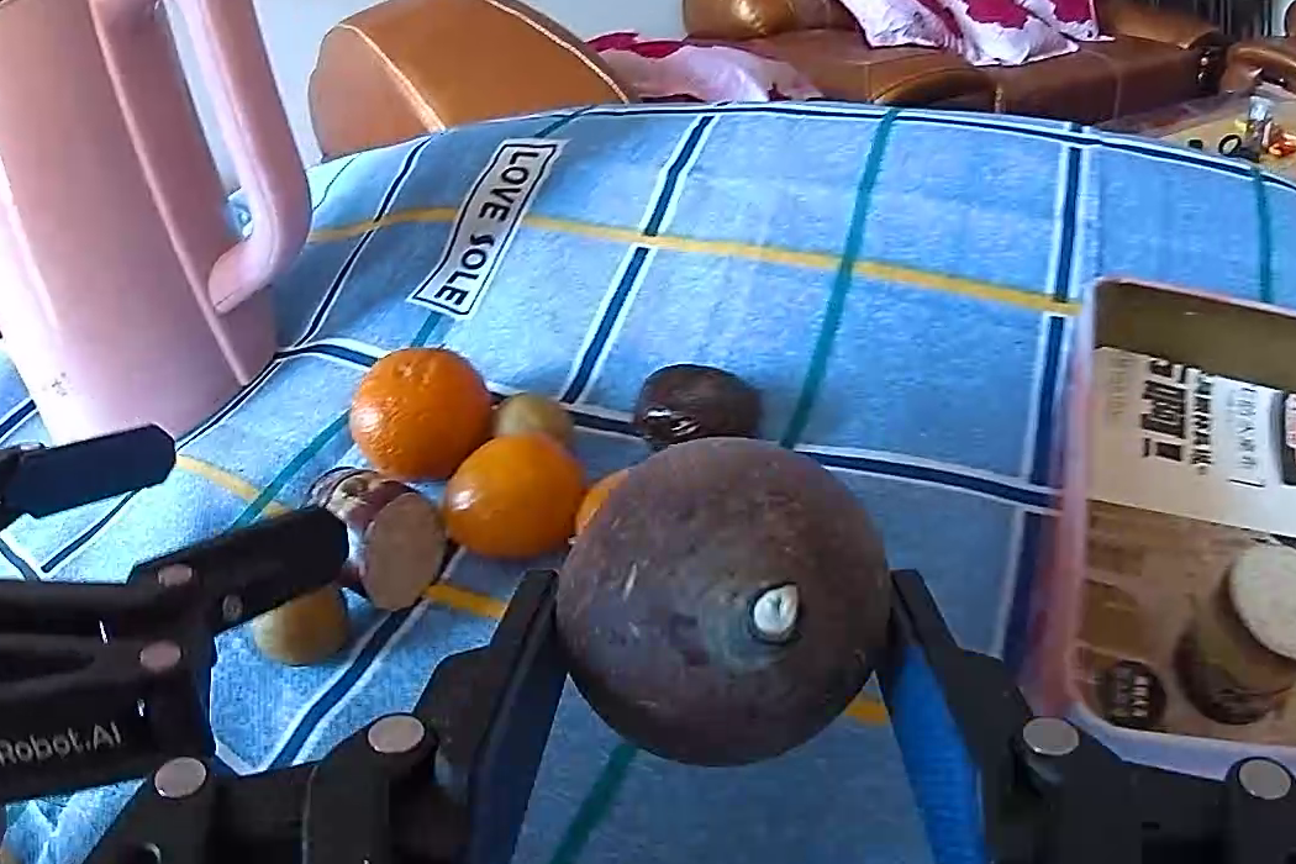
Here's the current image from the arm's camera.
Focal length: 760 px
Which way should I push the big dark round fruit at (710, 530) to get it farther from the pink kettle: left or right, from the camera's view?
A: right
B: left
A
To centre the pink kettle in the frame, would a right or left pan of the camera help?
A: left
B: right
A
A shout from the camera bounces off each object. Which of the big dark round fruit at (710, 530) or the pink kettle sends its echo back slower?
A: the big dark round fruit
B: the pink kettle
B
